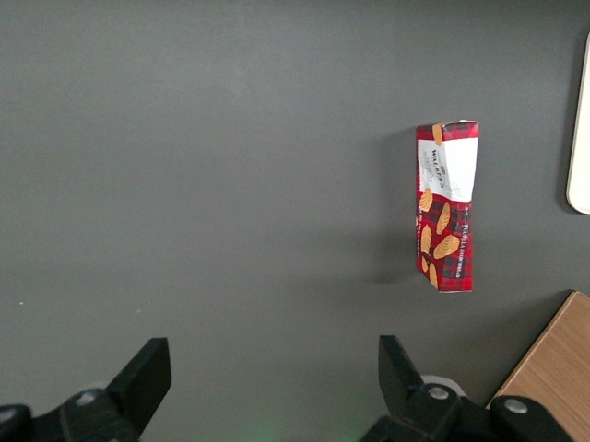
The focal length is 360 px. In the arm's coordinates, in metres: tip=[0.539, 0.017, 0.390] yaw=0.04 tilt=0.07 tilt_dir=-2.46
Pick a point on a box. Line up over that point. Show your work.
Box: at (445, 145)
Going straight down, the gripper lands at: (302, 206)
Error right in the picture ~ 0.173 m
Error up in the picture ~ 0.088 m
Picture right, in the arm's axes = (cos(yaw), sin(yaw)) = (cos(0.04), sin(0.04)) = (0.999, 0.040)
Picture up, in the arm's axes = (-sin(yaw), cos(yaw)) = (-0.040, 0.999)
Move = error right * picture right + error up * picture up = 0.173 * (0.999, 0.040) + 0.088 * (-0.040, 0.999) = (0.169, 0.095) m
Target = tip + move = (0.539, 0.017) + (0.169, 0.095) = (0.708, 0.112) m
Distance to move = sqrt(0.169**2 + 0.095**2) = 0.194 m
Lined up before the move (within 0.02 m)? 0.194 >= 0.02, so no
